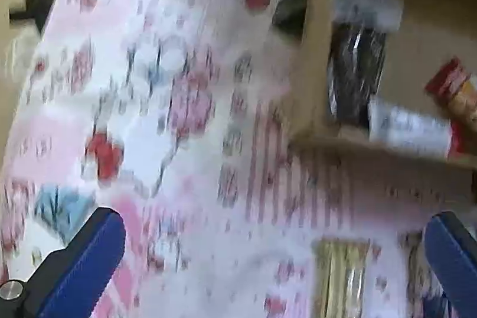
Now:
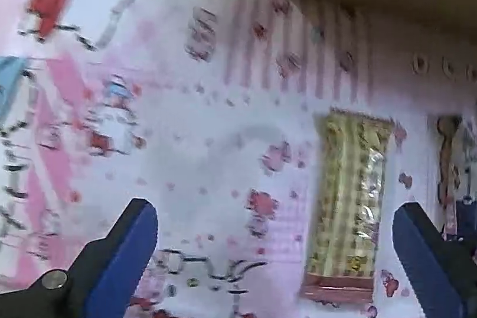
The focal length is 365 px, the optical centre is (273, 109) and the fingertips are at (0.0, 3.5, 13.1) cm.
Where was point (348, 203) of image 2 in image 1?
[337, 302]
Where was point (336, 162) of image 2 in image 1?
[327, 273]
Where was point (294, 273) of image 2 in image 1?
out of view
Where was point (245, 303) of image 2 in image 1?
out of view
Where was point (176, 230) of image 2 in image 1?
out of view
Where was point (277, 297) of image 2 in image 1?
out of view
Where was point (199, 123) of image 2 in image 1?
[228, 249]
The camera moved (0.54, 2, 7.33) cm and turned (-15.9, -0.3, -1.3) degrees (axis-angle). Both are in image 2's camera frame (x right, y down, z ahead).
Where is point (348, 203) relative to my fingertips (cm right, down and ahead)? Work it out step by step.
Same point in image 1: (337, 302)
Lens distortion: too large to triangulate
Depth ≈ 17.5 cm
Right of the camera ≈ 3.7 cm
Down from the camera ≈ 4.7 cm
From the fingertips = (right, down, depth) − fingertips = (3.7, 4.7, 17.5) − (0.0, 3.5, 13.1) = (3.7, 1.2, 4.4) cm
Between the fingers? no
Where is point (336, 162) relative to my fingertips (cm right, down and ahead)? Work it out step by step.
Same point in image 1: (327, 273)
Lens distortion: too large to triangulate
Depth ≈ 18.1 cm
Right of the camera = (x − centre x) × depth / focal length = (336 − 273) × 18.1 / 365 = 3.1 cm
Down from the camera = (y − centre y) × depth / focal length = (162 − 109) × 18.1 / 365 = 2.6 cm
From the fingertips = (right, down, depth) − fingertips = (3.1, 2.6, 18.1) − (0.0, 3.5, 13.1) = (3.1, -0.9, 5.0) cm
Between the fingers? no
